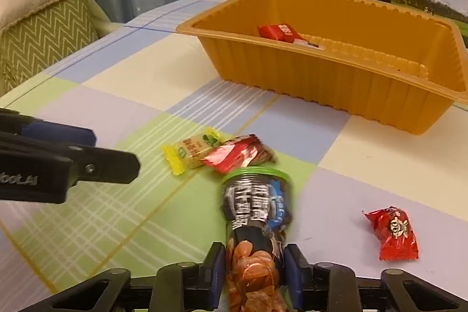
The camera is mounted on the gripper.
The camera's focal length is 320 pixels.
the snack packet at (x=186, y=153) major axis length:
4 centimetres
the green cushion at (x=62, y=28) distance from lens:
87 centimetres
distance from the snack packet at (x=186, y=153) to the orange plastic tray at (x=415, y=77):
18 centimetres
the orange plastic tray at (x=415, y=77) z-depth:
21 centimetres
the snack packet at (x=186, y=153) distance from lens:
22 centimetres
